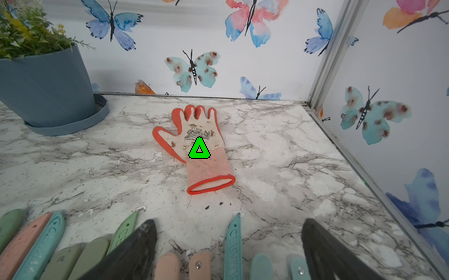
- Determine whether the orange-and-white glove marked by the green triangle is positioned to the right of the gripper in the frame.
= nope
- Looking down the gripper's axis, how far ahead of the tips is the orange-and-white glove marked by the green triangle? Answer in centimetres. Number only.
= 17.1
